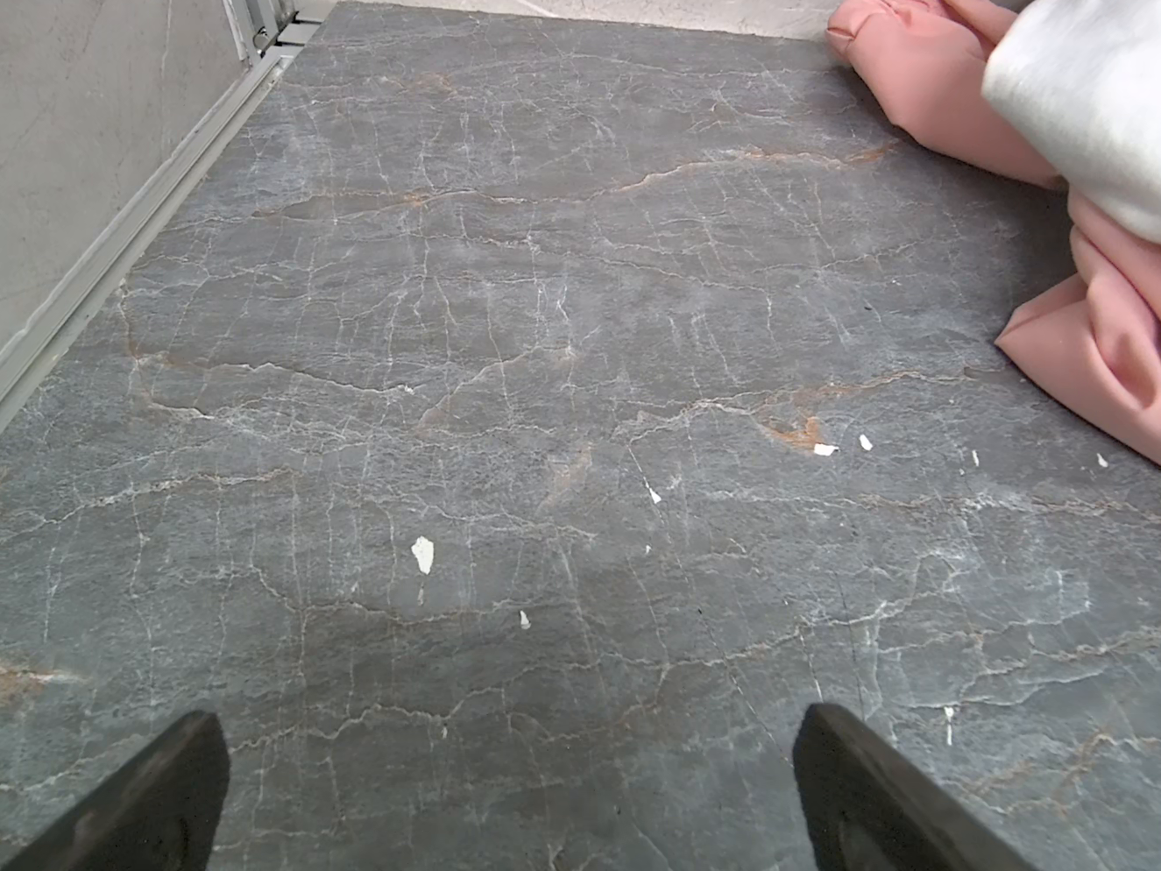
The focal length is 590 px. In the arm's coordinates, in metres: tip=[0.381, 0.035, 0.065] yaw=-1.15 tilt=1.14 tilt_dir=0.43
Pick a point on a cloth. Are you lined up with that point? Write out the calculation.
Cloth: pixel (1153, 341)
Where the gripper would land, going straight down: (513, 814)
Gap right in the picture ~ 0.194 m
Gap up in the picture ~ 0.107 m
Picture right, in the arm's axes = (cos(yaw), sin(yaw)) = (cos(-1.15), sin(-1.15)) = (0.408, -0.913)
Picture up, in the arm's axes = (-sin(yaw), cos(yaw)) = (0.913, 0.408)
Move = gap right * picture right + gap up * picture up = 0.194 * (0.408, -0.913) + 0.107 * (0.913, 0.408) = (0.177, -0.133) m
Goal = tip + move = (0.381, 0.035) + (0.177, -0.133) = (0.558, -0.098) m
Distance to move = sqrt(0.177**2 + (-0.133)**2) = 0.221 m
Lined up (within 0.02 m)? 0.221 >= 0.02, so no
